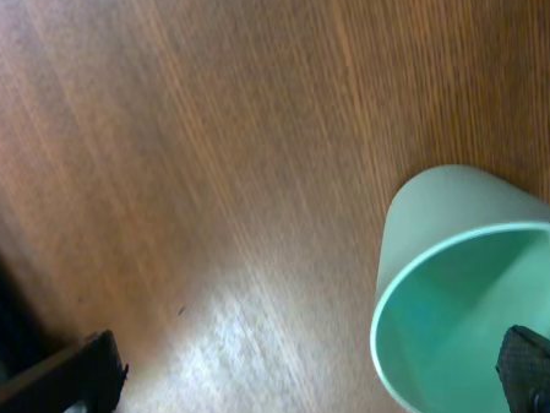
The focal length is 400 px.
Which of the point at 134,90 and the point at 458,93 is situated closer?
the point at 458,93

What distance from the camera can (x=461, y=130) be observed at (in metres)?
0.165

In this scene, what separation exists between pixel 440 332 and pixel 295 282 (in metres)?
0.081

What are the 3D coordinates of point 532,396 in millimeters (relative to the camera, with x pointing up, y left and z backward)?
(-40, -54, -78)

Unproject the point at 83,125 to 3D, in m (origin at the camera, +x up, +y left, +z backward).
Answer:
(0.038, 0.089, -0.197)

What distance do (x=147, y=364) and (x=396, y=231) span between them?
0.614 feet

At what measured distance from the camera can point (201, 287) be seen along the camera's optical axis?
0.726ft

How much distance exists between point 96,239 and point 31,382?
15.9 centimetres

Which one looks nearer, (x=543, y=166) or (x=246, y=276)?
(x=543, y=166)

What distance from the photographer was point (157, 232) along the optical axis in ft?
0.697

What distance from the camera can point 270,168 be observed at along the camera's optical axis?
0.617 feet

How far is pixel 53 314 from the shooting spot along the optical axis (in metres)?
0.248

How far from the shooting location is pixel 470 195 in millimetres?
124

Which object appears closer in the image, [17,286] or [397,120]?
[397,120]

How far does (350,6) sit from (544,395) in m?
0.145

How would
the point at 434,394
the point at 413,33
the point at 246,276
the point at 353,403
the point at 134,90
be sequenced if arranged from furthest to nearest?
the point at 353,403
the point at 246,276
the point at 134,90
the point at 413,33
the point at 434,394

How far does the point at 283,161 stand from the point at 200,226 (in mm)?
56

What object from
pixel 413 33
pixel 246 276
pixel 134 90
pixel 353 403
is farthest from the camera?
pixel 353 403

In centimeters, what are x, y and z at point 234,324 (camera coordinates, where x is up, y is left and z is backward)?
(-6.6, 2.2, -22.7)

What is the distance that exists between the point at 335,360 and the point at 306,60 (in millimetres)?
162

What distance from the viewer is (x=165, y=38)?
175 millimetres

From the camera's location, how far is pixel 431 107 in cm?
16.4

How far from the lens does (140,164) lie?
19.9 centimetres
